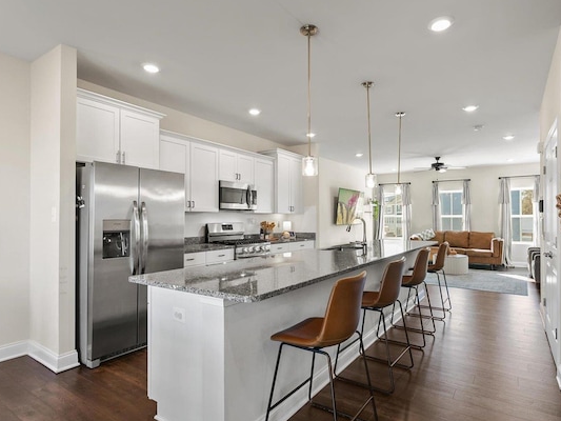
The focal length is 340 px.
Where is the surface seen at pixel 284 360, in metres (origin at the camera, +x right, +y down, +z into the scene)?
(0.03, 0.99, 2.21)

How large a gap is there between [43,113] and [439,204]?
9.74m

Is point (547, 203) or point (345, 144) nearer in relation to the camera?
point (547, 203)

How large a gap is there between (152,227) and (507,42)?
369 centimetres

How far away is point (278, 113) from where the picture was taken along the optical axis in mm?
4873

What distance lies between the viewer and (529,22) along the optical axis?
255cm

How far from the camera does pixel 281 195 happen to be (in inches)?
246

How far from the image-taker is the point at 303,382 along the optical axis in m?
2.36

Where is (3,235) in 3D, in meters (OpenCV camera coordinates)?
(-2.56, 0.23, 3.27)

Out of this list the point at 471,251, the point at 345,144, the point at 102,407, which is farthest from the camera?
the point at 471,251

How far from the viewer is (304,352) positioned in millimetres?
2416

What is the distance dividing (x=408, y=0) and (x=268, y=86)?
1.88 metres

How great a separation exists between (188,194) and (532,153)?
753 cm

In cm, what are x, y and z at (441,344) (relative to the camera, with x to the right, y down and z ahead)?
(171, 142, 348)

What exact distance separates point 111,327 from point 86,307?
28 centimetres

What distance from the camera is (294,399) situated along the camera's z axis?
2.28 meters

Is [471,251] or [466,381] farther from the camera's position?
[471,251]

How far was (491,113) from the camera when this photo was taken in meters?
4.70

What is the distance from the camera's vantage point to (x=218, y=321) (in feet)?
5.85

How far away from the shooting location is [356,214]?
28.6ft

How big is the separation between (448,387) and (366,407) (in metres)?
0.77

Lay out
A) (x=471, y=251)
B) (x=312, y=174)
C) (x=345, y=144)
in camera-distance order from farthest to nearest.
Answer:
(x=471, y=251) → (x=345, y=144) → (x=312, y=174)
